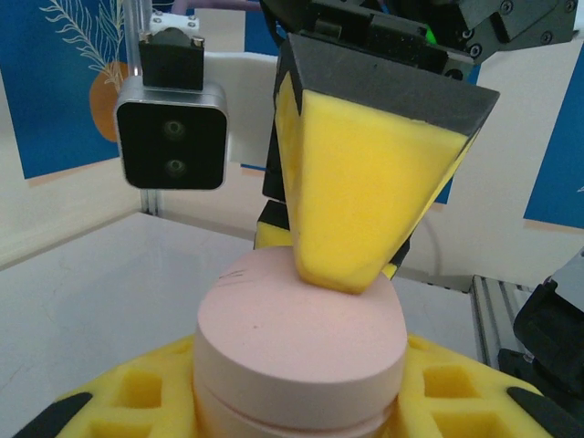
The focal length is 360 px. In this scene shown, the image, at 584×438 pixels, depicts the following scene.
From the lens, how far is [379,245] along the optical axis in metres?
0.07

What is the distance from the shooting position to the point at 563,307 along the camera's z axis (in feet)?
1.05

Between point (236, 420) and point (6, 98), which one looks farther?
point (6, 98)

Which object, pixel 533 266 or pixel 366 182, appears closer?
pixel 366 182

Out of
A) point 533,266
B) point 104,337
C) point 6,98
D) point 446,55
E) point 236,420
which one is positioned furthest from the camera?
point 533,266

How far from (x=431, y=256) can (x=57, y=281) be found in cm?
64.6

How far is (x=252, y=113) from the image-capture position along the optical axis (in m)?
0.15

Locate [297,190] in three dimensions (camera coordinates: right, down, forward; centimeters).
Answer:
(0.1, -0.6, 7.5)

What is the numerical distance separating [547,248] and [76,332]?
0.74 metres

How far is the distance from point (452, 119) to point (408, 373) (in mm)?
52

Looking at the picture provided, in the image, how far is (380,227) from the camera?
2.75 inches

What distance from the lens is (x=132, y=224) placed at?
2.481 ft

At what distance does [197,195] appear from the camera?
838 millimetres

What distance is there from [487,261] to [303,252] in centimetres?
68.7

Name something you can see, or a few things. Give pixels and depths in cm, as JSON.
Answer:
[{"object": "closed pink charging case", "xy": [301, 333], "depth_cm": 5.6}]

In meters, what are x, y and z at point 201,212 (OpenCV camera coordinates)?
(-0.216, -0.015, 0.849)

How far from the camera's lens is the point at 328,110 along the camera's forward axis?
0.232 ft

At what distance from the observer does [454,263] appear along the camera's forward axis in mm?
677
